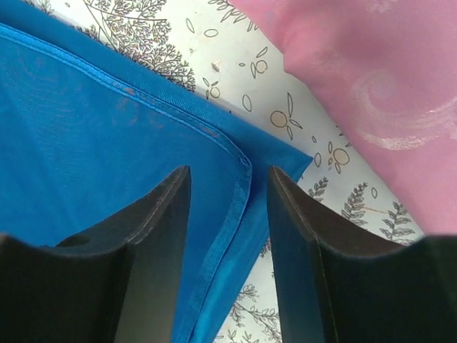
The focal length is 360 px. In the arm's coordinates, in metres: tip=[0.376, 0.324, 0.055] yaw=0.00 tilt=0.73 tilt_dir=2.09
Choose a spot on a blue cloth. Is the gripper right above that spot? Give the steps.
Blue cloth: pixel (76, 129)
Where the gripper would land: (253, 153)
Offset right in the picture ≈ -0.120 m
Offset up in the picture ≈ -0.001 m
Picture right, in the arm's axes = (cos(yaw), sin(yaw)) = (cos(0.00), sin(0.00)) = (1.000, 0.000)
Picture up, in the arm's axes = (-sin(yaw), cos(yaw)) = (0.000, 1.000)
Move = offset right × picture right + offset up × picture up = -0.120 × (1.000, 0.000) + (-0.001) × (0.000, 1.000) = (-0.120, -0.001) m
Goal = tip + move = (0.376, 0.324) + (-0.120, -0.001) = (0.256, 0.323) m
Length of the move = √((-0.120)² + (-0.001)²) = 0.120 m
Lined up (within 0.02 m)? 0.120 ≥ 0.02, so no
